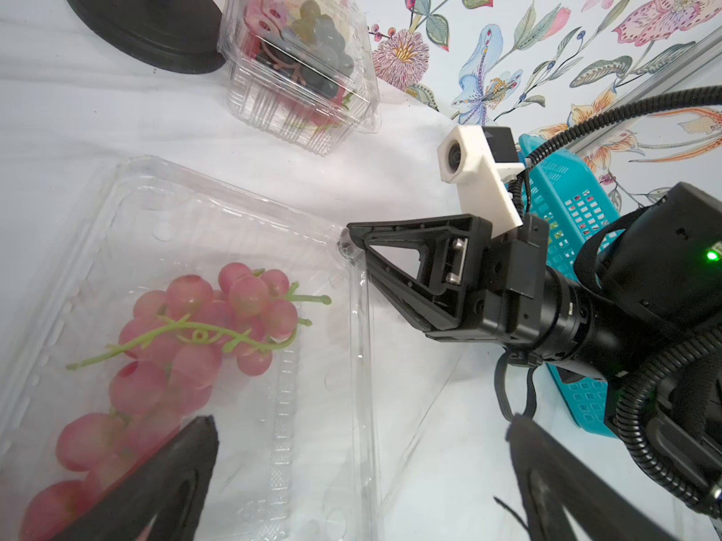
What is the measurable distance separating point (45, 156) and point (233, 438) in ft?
0.578

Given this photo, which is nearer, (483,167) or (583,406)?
(483,167)

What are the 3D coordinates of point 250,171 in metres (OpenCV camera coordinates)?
(-0.088, -0.074, 0.239)

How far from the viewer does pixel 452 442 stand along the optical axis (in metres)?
0.242

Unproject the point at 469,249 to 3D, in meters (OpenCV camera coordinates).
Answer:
(0.058, -0.010, 0.161)

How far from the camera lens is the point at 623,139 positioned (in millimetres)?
610

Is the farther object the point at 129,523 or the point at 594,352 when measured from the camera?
the point at 594,352

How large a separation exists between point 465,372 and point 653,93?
66.4cm

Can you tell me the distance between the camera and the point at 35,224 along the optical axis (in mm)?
151

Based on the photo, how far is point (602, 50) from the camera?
1.586ft

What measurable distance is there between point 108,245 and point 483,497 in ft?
0.991

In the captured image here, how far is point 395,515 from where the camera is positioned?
0.194 meters

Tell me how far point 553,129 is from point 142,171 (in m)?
0.730

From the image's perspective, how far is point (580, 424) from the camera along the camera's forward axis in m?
0.339

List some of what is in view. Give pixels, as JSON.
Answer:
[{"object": "clear container", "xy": [159, 196]}]

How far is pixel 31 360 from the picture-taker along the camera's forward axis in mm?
133

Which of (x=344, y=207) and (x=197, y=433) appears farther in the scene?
(x=344, y=207)

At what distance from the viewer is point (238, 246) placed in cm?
20.8
